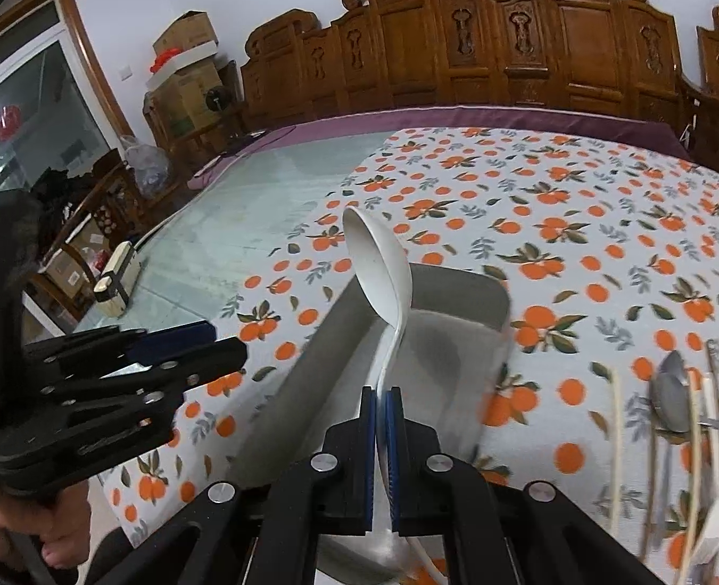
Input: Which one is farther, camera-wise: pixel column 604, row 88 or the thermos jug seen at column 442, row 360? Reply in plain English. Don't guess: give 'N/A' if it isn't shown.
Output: N/A
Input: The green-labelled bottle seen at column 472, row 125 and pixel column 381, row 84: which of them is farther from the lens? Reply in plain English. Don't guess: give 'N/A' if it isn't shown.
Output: N/A
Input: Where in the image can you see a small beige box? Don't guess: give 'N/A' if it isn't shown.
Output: column 116, row 277
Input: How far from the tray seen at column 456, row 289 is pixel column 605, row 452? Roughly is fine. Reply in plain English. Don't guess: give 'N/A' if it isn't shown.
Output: 16 cm or so.
